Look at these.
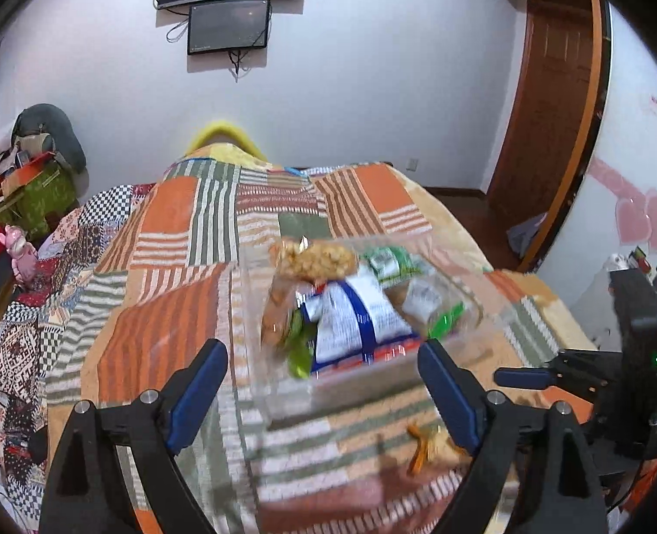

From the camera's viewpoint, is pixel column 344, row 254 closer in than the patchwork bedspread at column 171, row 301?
Yes.
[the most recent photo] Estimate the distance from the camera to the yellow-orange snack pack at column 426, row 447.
18.0 centimetres.
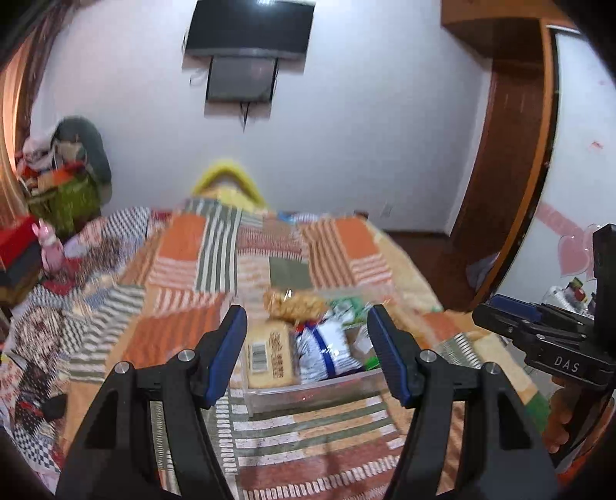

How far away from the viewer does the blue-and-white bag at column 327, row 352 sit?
25.1 centimetres.
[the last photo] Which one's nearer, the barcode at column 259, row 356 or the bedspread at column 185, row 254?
The barcode.
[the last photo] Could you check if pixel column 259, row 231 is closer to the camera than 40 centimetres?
No.
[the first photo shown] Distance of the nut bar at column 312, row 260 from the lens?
24.1 centimetres.
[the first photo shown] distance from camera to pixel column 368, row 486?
15.6 centimetres.
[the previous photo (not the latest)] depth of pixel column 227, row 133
123.8 centimetres.
